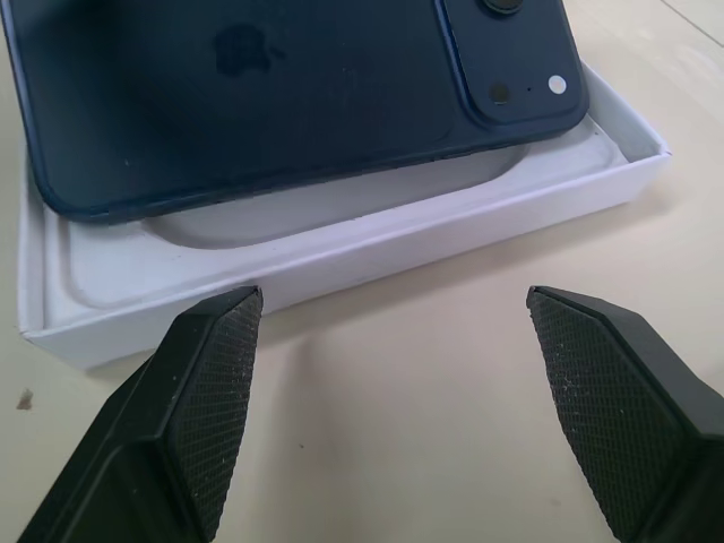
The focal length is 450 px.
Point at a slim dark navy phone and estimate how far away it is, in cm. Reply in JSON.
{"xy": [380, 102], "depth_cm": 12.4}
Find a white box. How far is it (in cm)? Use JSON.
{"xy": [102, 289], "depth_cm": 11.0}
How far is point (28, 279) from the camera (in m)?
0.104
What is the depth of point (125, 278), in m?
0.112
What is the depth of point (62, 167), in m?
0.107
